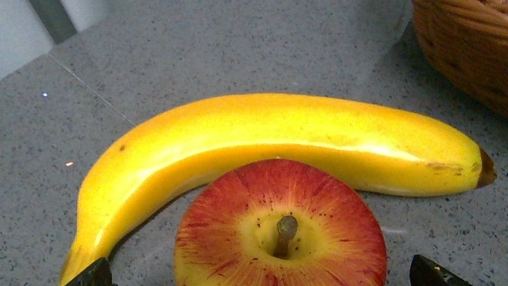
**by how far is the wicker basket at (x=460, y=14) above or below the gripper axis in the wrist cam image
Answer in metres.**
The wicker basket is 0.057 meters up.

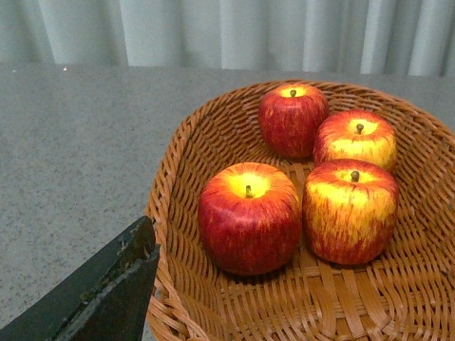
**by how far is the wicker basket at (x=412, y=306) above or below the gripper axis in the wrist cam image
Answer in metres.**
The wicker basket is 0.140 meters down.

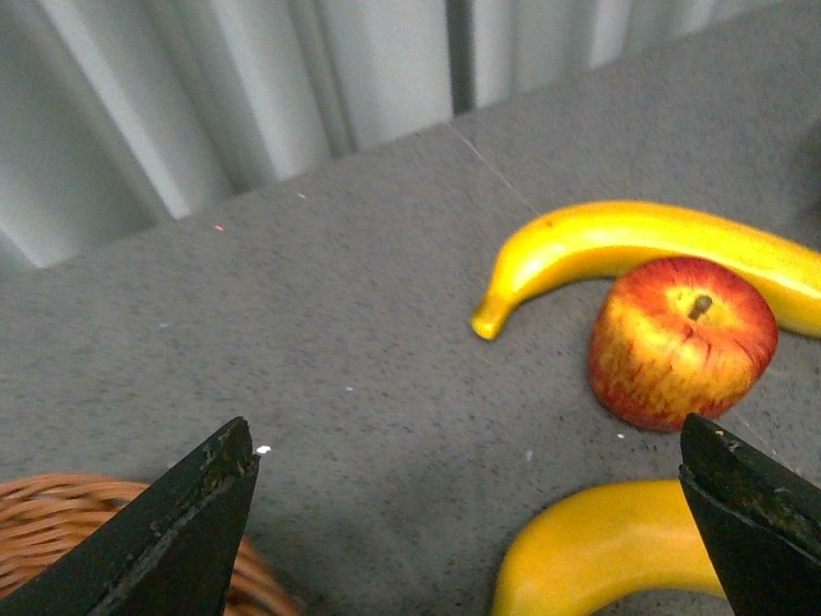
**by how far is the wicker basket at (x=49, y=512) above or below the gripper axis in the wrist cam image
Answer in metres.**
The wicker basket is 0.076 meters down.

